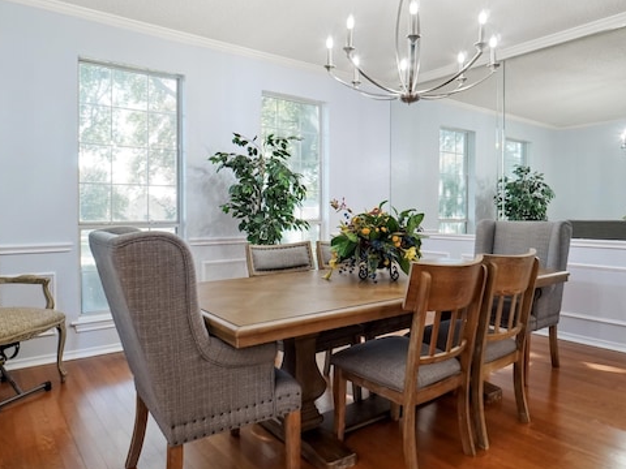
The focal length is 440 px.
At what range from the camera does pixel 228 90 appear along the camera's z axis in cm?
420

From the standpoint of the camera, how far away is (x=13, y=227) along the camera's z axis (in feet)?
10.7

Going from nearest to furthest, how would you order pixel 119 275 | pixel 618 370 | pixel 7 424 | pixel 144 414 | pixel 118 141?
1. pixel 119 275
2. pixel 144 414
3. pixel 7 424
4. pixel 618 370
5. pixel 118 141

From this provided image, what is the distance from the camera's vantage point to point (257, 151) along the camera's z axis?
4.17 meters

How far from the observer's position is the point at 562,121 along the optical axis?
4.12 metres

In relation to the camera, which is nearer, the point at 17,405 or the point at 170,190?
the point at 17,405

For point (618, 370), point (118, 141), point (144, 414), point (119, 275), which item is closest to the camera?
point (119, 275)

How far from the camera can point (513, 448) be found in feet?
6.85

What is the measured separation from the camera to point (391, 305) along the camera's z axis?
6.17 ft

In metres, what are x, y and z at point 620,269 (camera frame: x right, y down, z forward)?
(2.48, 0.28, 3.55)

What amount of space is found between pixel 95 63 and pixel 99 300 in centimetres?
197

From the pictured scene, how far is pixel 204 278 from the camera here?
13.5ft

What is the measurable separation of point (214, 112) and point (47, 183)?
1535 mm

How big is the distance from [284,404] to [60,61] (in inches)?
125

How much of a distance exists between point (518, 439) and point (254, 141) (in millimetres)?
3322

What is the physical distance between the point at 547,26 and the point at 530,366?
9.17 feet

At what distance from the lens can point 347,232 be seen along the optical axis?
2388 mm

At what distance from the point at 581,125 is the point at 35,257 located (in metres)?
4.73

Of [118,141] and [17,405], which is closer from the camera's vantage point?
[17,405]

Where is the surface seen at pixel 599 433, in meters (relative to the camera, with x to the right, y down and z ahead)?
(1.44, 1.00, 2.24)

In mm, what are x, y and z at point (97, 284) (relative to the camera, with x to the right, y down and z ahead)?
(-1800, 416, 3696)

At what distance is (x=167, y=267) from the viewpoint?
4.72 feet

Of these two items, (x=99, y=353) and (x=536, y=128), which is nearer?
(x=99, y=353)
